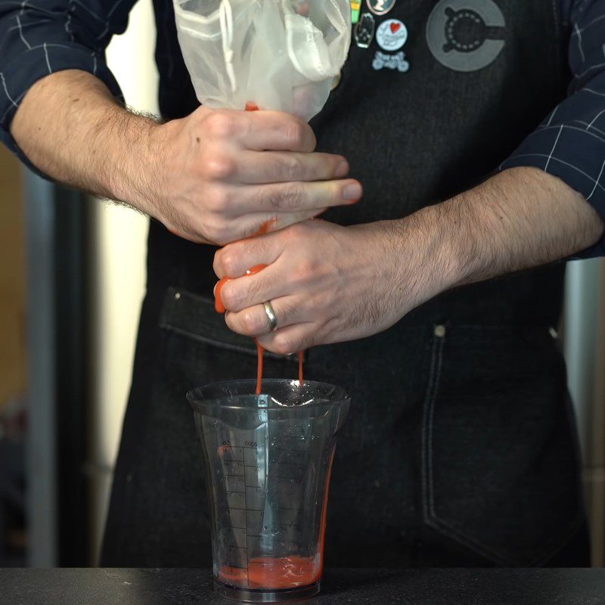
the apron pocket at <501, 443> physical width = 13 cm
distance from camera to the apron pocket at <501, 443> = 122 cm
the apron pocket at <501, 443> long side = 21 cm
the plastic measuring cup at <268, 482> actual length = 15 cm
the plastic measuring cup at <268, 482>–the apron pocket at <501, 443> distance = 36 cm
